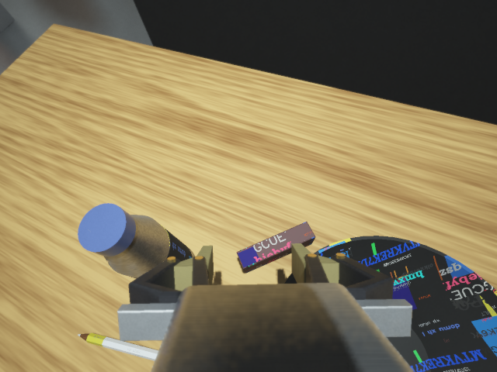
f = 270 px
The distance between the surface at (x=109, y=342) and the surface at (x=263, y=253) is 16.8 centimeters.
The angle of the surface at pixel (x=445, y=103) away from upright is 0 degrees.
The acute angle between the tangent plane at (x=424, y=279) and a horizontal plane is 40 degrees.
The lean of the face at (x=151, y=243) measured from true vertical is 18 degrees.
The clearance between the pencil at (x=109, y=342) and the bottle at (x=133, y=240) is 5.4 centimeters.
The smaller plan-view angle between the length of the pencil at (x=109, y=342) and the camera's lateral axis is 9 degrees.
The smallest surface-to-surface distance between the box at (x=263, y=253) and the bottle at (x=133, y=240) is 4.5 centimeters.
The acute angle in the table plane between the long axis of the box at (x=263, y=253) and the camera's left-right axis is 24 degrees.
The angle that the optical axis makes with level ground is 64 degrees.
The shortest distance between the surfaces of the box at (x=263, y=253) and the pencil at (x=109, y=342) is 9.1 centimeters.
